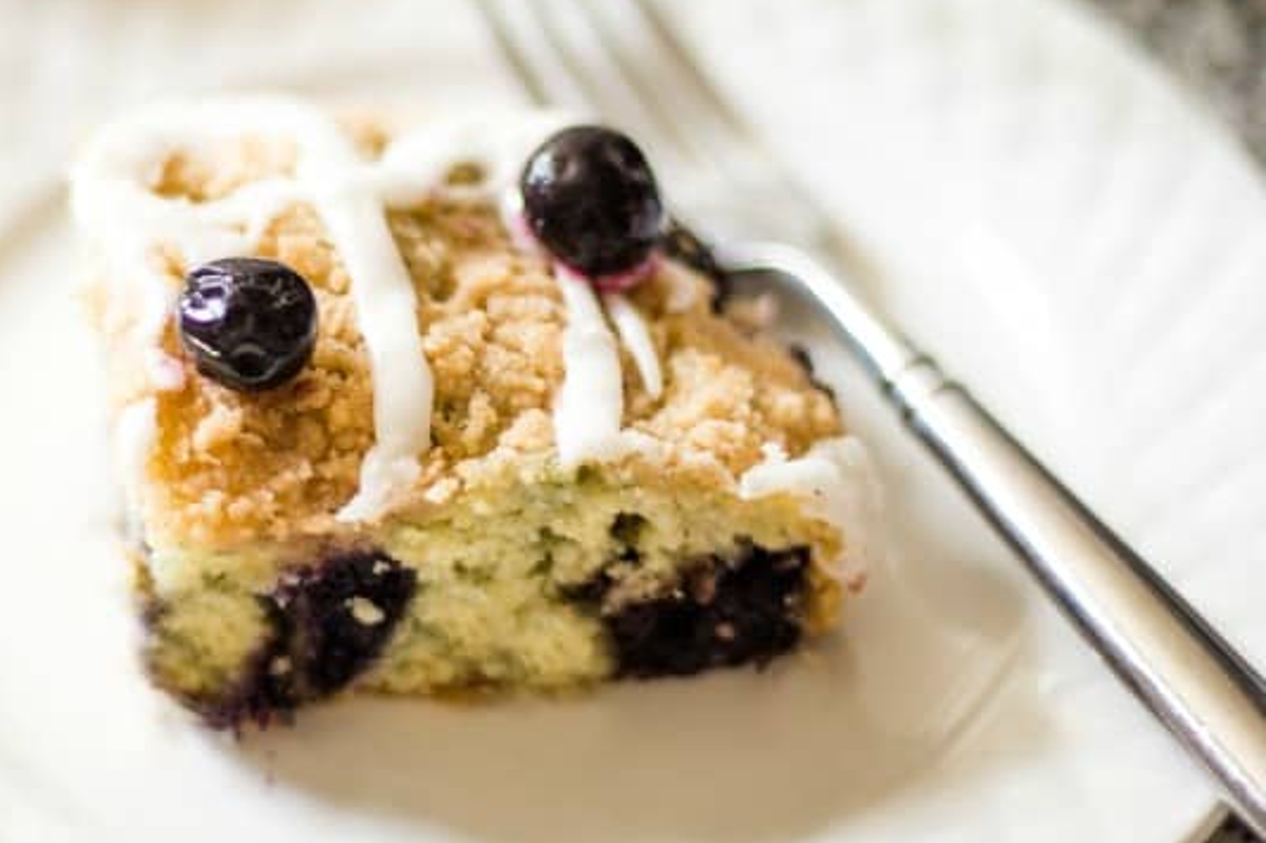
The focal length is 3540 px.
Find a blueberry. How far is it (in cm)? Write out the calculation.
Location: (592, 200)
Endpoints: (554, 134), (633, 269)
Span in the image = √((633 − 554)² + (269 − 134)²) = 156 px
Physical span ≈ 1.7 cm
Distance = focal length × physical span / span in the image = 3540 × 1.7 / 156 = 38.6 cm
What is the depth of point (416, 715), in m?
0.376
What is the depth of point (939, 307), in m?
0.413
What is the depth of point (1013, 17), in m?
0.441
